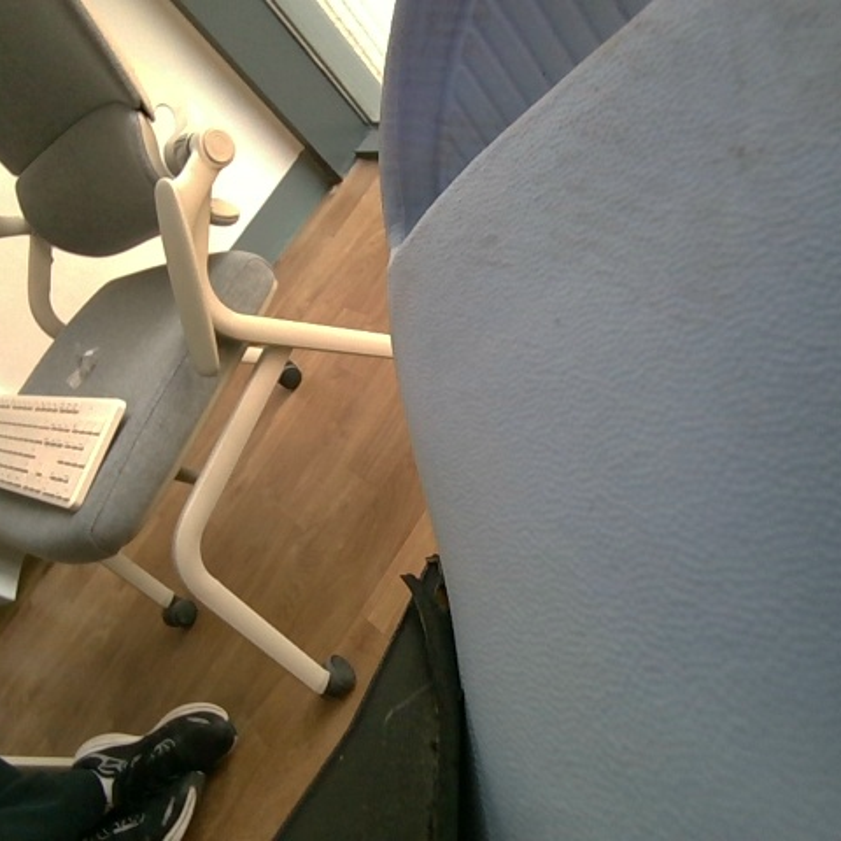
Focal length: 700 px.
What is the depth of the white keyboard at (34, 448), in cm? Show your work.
Physical span ≈ 12.9 cm
Edge pixels: (20, 495), (51, 397)
Span in pixels = √((51 - 20)² + (495 - 397)²) = 103 px
Distance = focal length · physical span / span in pixels = 700 · 12.9 / 103 = 87.7 cm
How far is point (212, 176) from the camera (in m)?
0.77
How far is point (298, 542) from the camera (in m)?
1.19
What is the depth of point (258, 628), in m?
0.86
